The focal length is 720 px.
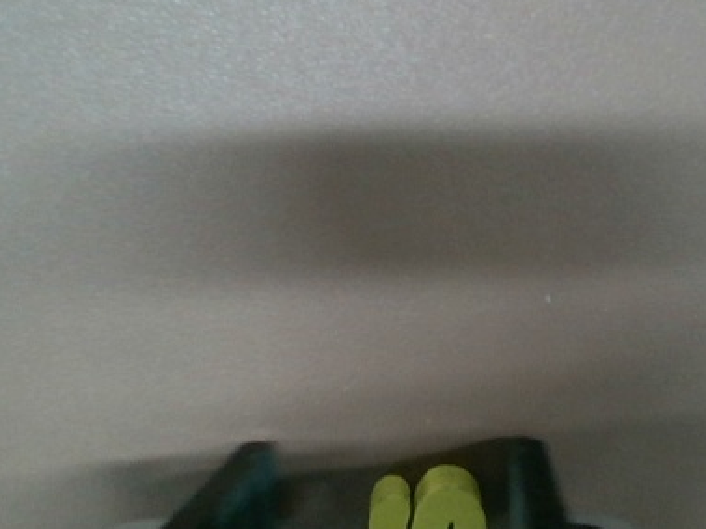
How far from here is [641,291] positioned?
0.483 feet

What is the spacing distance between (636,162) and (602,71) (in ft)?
0.066

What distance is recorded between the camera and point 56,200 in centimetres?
14.8

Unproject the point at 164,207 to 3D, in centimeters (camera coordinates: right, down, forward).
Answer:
(-3.7, -1.2, 14.7)

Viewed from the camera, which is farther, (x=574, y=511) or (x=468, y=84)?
(x=574, y=511)

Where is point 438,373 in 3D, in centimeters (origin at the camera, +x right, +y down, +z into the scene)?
(1.8, 2.3, 15.3)

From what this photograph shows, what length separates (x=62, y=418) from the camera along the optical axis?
158mm

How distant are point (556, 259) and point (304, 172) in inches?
2.14

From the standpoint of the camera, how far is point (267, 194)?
0.146m

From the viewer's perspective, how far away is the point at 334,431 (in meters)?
0.157

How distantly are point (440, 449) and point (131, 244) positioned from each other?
3.03 inches

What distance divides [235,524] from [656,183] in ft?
0.348

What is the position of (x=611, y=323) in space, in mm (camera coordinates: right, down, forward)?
(55, 12, 149)

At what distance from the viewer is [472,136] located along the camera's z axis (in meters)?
0.142

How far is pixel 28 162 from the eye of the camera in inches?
5.77

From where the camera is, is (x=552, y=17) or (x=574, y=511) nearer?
(x=552, y=17)

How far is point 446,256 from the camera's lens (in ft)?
0.484

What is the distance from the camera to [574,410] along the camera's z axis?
0.154 m

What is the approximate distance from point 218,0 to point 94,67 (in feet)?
0.089

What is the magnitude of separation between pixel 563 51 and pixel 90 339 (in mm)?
112
